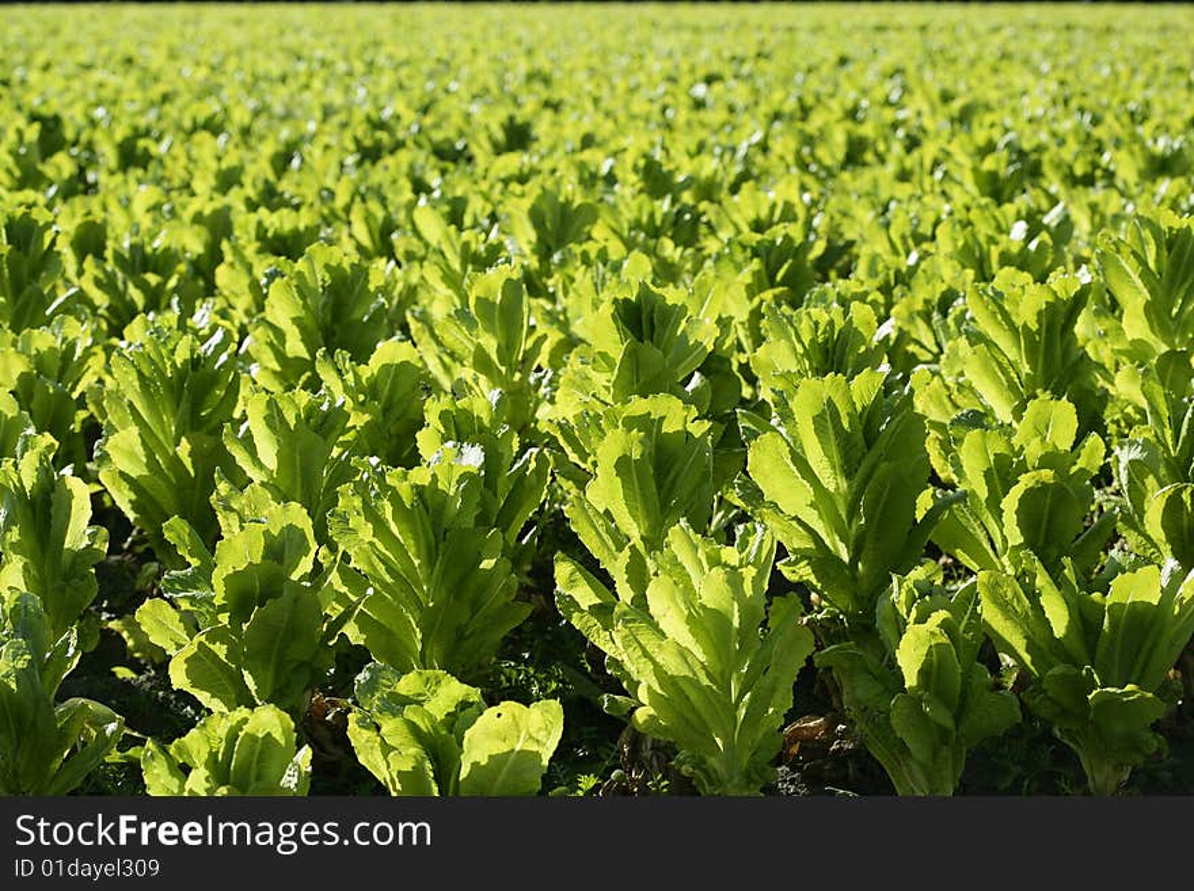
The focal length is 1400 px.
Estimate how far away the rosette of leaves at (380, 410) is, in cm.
335.7
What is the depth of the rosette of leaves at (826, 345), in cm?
327.7
